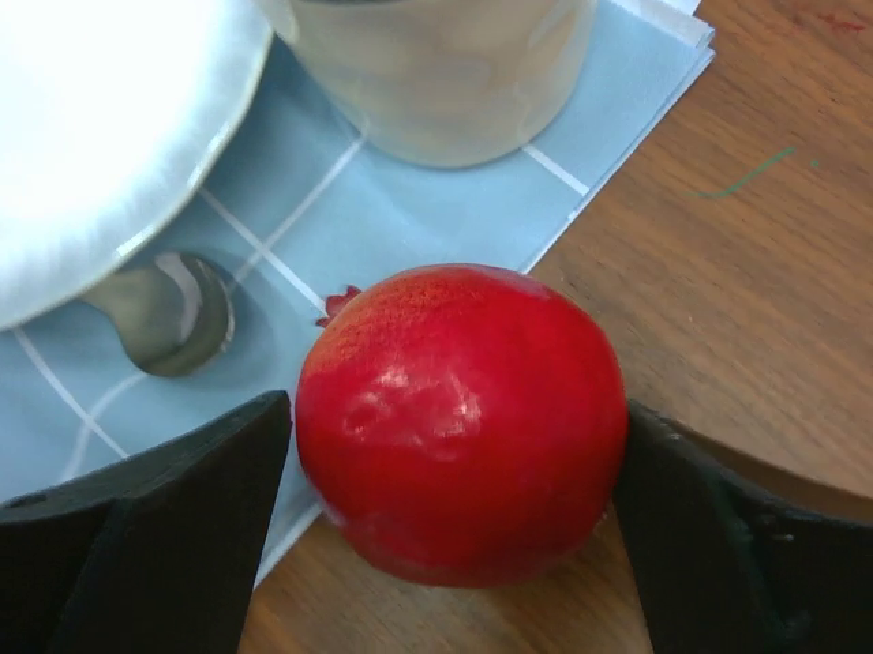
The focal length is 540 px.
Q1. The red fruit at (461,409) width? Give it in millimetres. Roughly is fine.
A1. 74 millimetres

